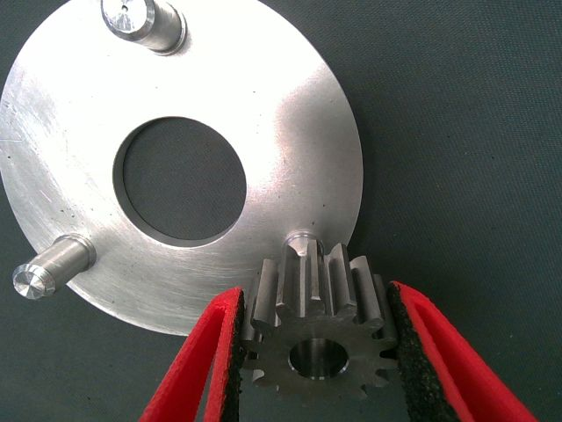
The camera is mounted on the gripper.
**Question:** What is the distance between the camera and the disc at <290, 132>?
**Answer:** 12.2 cm

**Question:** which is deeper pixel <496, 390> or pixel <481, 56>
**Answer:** pixel <481, 56>

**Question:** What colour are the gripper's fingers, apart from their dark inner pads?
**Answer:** Red

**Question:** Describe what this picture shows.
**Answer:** A gripper with red fingers holds a small metal gear over a round silver plate with pegs and a central hole, on a dark surface.

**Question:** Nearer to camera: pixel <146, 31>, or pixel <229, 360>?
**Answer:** pixel <229, 360>

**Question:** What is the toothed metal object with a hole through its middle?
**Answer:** A gear

